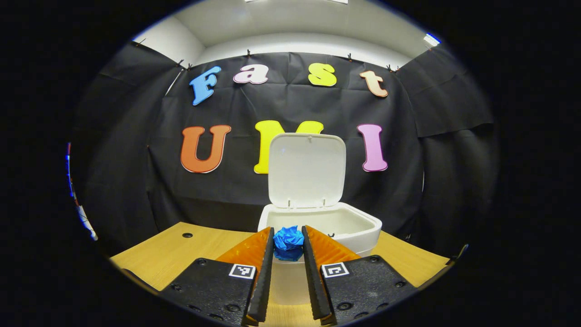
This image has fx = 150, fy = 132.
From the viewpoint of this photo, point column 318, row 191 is 33.6 centimetres away.
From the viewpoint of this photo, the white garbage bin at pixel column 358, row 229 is 22.5 centimetres away.
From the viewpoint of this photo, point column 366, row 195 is 69.0 centimetres away.
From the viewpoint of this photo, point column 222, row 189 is 64.6 centimetres away.
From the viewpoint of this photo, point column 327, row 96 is 73.8 centimetres away.
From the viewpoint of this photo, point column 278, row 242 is 11.8 centimetres away.
